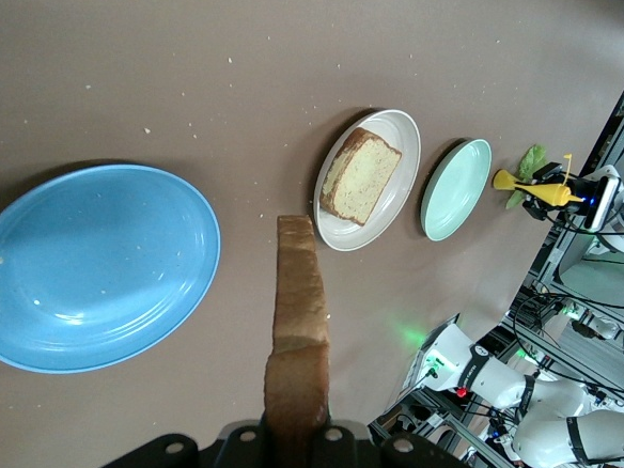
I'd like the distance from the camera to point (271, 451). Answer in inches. approximately 4.6 in
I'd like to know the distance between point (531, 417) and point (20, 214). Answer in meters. approximately 1.099 m
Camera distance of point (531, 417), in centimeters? approximately 96.7 cm
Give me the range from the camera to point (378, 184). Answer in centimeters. approximately 55.1 cm
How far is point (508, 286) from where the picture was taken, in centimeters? approximately 147.4 cm
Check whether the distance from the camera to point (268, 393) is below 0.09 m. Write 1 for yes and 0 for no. 0
